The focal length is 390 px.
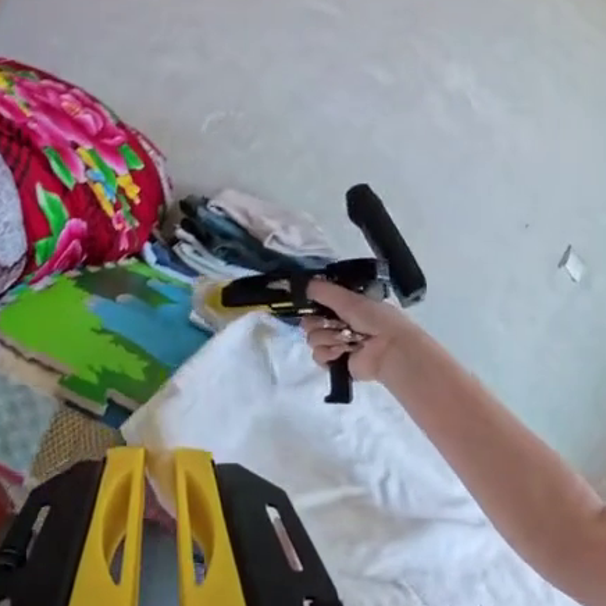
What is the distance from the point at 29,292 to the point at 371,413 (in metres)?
0.586

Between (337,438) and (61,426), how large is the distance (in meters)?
0.382

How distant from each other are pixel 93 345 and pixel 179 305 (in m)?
0.341

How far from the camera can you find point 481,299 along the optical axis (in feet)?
5.533

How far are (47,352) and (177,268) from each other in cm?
64.7

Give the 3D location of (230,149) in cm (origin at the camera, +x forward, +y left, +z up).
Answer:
(142.3, 22.7, 56.7)

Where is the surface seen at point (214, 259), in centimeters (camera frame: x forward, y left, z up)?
(99.1, 21.4, 11.4)

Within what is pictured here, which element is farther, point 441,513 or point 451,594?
point 441,513

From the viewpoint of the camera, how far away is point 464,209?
159.3 centimetres

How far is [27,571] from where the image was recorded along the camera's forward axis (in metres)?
0.050

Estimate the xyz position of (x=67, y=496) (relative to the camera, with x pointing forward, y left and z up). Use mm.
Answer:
(73, 55, -44)

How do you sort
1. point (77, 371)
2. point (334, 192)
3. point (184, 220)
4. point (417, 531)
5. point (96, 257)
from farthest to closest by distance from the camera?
1. point (334, 192)
2. point (184, 220)
3. point (96, 257)
4. point (417, 531)
5. point (77, 371)

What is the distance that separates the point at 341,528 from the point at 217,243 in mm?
726

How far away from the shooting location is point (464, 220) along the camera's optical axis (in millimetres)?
1603

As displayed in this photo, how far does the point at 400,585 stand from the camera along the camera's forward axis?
0.373m

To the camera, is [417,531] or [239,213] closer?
[417,531]

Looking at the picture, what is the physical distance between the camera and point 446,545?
0.456 meters

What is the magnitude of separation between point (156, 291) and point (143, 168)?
47.8 centimetres

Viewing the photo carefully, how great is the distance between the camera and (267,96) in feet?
4.603

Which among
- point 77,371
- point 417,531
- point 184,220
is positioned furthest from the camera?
point 184,220

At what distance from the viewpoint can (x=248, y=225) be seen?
3.331ft

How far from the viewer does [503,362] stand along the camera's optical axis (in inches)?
69.65
